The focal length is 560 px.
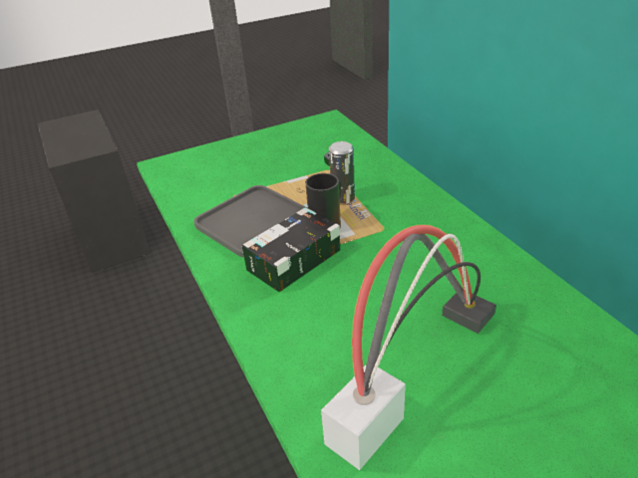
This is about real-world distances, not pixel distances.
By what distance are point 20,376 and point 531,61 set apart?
2039 mm

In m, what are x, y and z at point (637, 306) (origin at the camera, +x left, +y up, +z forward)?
(-0.649, -0.137, 1.113)

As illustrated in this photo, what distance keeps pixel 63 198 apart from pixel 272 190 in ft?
4.654

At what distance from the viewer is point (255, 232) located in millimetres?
1185

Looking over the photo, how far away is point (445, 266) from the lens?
90.7 centimetres

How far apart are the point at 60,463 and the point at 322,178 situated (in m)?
1.366

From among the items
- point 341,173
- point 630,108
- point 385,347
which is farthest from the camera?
point 341,173

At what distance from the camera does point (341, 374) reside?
2.874 feet

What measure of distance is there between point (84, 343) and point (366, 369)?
182.0cm

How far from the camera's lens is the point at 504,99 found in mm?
1269

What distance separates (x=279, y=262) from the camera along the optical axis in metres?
1.006

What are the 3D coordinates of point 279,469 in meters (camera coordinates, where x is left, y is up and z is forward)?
(0.123, -0.721, 1.756)

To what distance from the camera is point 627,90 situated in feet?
3.213

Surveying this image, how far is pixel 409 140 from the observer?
1.704 meters

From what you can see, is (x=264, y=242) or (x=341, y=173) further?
(x=341, y=173)

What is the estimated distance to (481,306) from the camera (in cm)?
93.8

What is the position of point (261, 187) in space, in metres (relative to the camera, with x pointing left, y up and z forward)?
(0.133, 0.120, 1.311)

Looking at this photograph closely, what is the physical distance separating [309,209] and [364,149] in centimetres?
37.7

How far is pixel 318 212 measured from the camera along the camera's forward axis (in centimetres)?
113.1

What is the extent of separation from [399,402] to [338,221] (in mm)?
481

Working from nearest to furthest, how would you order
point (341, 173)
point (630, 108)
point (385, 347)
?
1. point (385, 347)
2. point (630, 108)
3. point (341, 173)
